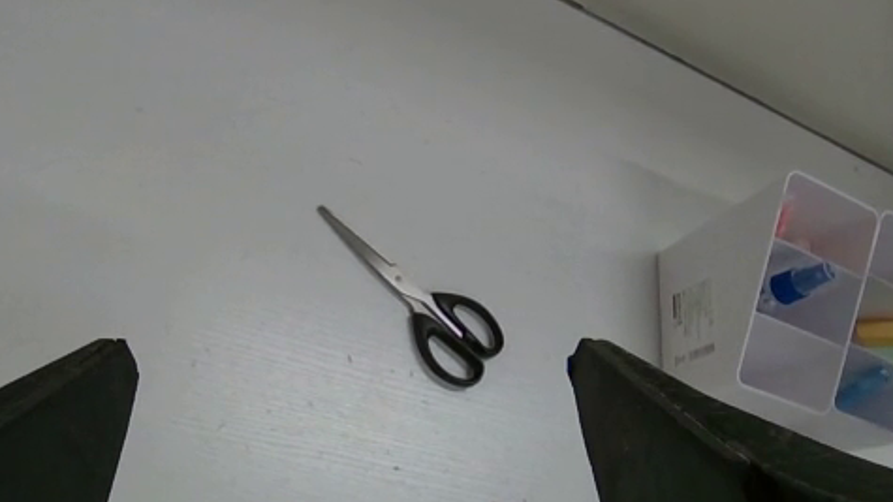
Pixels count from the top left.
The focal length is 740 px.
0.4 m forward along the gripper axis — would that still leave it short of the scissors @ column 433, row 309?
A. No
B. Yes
A.
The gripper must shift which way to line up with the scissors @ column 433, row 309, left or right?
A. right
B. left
A.
